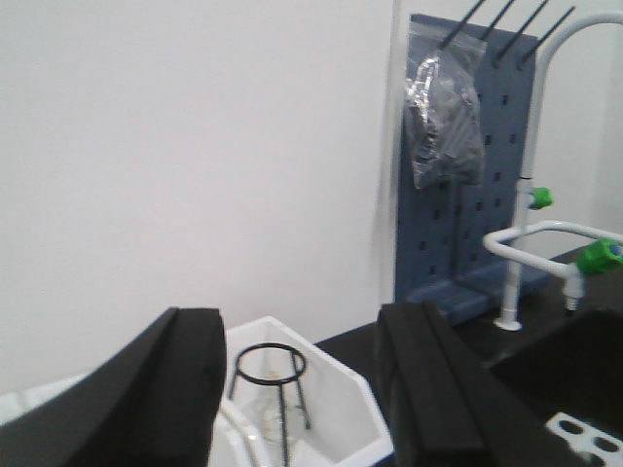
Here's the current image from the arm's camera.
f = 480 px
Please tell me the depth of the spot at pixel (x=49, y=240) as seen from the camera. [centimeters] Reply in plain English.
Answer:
Its depth is about 53.6 cm.
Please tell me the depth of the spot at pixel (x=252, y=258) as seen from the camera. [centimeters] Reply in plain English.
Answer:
Its depth is about 71.1 cm.
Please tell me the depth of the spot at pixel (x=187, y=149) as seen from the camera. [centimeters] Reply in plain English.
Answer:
Its depth is about 61.3 cm.
